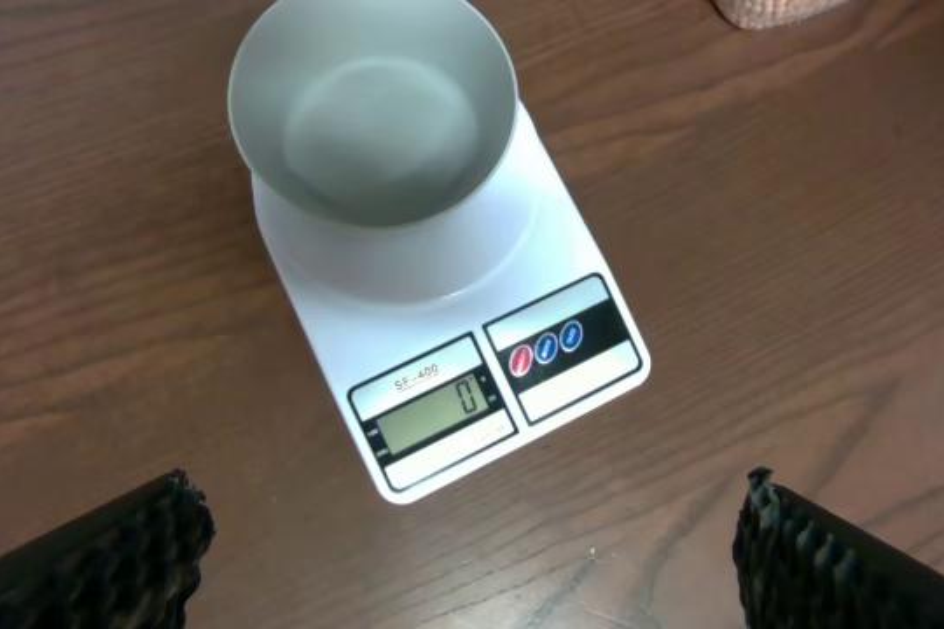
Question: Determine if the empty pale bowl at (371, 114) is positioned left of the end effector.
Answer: Yes.

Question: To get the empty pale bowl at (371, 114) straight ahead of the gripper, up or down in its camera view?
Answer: up

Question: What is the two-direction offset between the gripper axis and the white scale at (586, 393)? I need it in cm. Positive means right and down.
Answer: (+5.6, +9.0)

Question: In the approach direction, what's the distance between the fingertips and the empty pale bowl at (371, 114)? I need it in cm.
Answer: 22.3

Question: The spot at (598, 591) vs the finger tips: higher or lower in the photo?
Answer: Lower.

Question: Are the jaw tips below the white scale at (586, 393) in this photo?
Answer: Yes.

